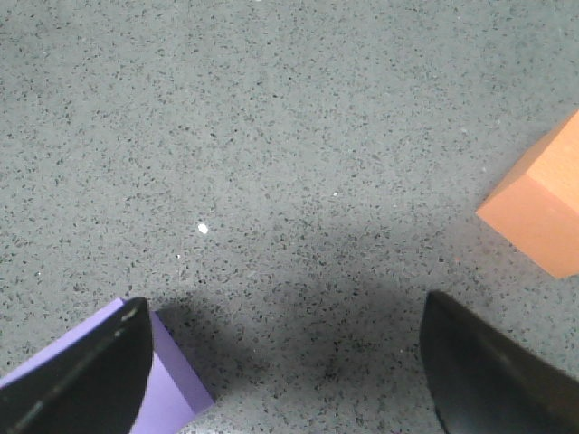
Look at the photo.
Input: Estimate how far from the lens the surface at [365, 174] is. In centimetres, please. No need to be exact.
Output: It's roughly 28 cm from the lens.
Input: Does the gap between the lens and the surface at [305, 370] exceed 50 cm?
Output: No.
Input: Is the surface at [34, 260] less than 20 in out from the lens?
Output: Yes.
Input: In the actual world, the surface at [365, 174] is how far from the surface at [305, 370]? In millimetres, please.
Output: Looks like 123 mm.
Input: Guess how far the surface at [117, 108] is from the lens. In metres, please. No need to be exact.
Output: It's roughly 0.29 m from the lens.
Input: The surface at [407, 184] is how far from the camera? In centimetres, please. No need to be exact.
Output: The camera is 28 cm from the surface at [407, 184].
